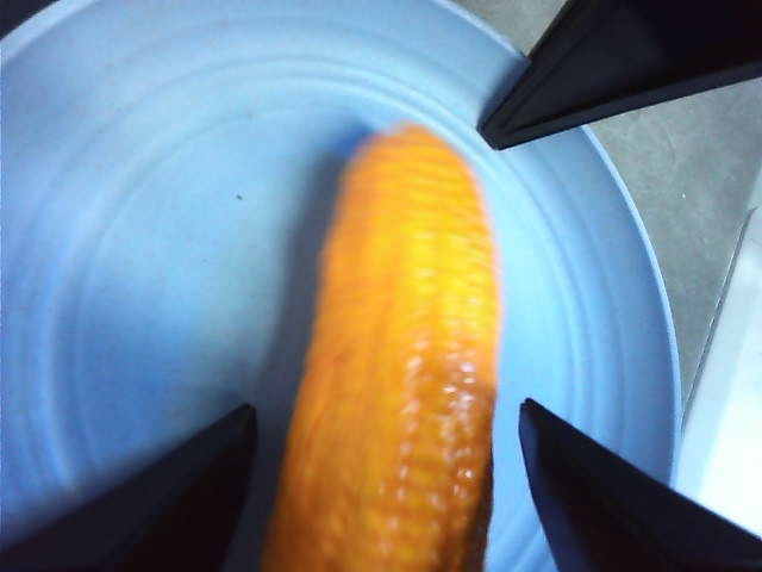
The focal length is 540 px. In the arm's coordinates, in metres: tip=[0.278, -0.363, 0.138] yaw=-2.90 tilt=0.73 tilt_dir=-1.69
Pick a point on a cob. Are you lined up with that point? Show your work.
Cob: pixel (405, 392)
Spot straight below the gripper: (394, 416)
Offset right in the image ≈ -0.003 m
Offset up in the image ≈ 0.004 m
Image right, in the arm's axes = (cos(yaw), sin(yaw)) = (cos(-2.90), sin(-2.90)) = (-0.971, -0.239)
Image up, in the arm's axes = (-sin(yaw), cos(yaw)) = (0.239, -0.971)
Move = offset right × image right + offset up × image up = -0.003 × (-0.971, -0.239) + 0.004 × (0.239, -0.971) = (0.004, -0.003) m
Target = tip + move = (0.278, -0.363) + (0.004, -0.003) = (0.282, -0.366) m
Length of the move = √(0.004² + (-0.003)²) = 0.005 m
Lined up (within 0.02 m)? 0.005 < 0.02, so yes
